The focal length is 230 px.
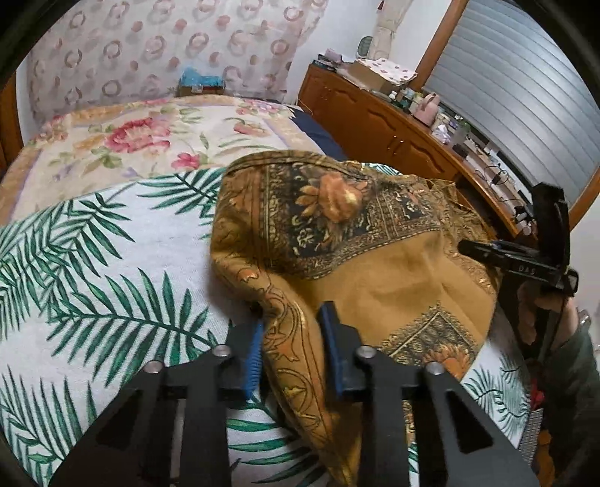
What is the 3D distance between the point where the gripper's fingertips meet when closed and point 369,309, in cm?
4.6

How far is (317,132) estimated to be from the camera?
1015mm

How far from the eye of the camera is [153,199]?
14.9cm

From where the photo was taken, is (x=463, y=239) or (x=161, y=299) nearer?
(x=161, y=299)

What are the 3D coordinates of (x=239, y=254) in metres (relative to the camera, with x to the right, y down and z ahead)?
(-0.028, 0.001, 0.117)

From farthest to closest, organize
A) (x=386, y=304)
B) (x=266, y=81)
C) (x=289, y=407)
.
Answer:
1. (x=266, y=81)
2. (x=386, y=304)
3. (x=289, y=407)

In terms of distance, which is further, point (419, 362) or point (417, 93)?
point (417, 93)

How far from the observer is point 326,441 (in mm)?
75

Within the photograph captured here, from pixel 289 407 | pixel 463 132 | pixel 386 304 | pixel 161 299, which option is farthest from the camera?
pixel 463 132

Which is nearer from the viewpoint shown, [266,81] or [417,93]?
[417,93]

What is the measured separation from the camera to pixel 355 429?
0.07 metres

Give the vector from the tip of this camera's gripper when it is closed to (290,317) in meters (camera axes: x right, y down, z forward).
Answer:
(-0.001, -0.005, -0.029)

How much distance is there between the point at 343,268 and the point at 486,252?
225 mm

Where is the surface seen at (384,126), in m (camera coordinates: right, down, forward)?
(0.556, -0.763, 1.187)

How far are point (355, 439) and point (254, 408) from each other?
0.05 meters

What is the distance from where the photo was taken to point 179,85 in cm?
117.2

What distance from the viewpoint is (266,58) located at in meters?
1.30

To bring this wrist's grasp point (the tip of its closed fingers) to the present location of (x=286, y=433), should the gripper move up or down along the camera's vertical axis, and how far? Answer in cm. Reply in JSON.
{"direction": "down", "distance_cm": 5.9}

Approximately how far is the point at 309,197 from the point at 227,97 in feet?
4.04

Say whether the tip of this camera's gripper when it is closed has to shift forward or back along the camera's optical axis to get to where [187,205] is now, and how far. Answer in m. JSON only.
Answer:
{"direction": "forward", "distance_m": 0.026}

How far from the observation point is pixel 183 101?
0.83 m

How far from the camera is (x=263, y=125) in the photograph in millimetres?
883

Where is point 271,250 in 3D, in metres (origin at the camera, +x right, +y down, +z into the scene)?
(-0.011, -0.001, 0.112)

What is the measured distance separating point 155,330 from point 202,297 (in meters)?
0.03

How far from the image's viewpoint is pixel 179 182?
0.17 metres

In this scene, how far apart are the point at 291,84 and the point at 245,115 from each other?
109.6cm

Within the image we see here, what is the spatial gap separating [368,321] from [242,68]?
74.73 inches
